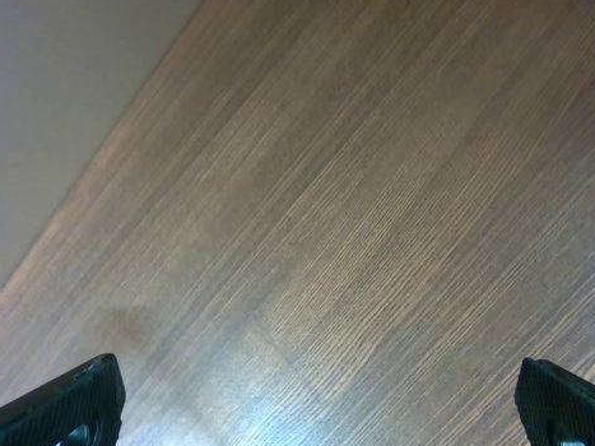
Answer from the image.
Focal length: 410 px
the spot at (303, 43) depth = 0.415 meters
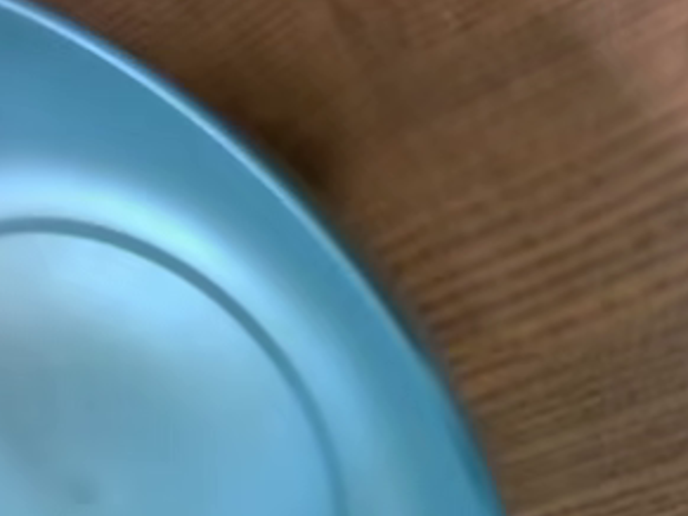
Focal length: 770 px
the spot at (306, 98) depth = 0.138 meters
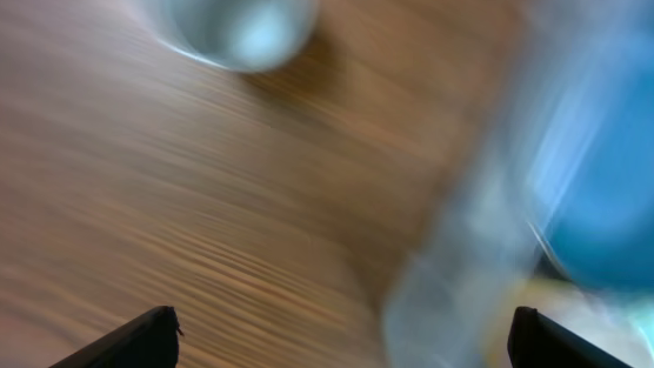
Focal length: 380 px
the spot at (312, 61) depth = 0.285 meters
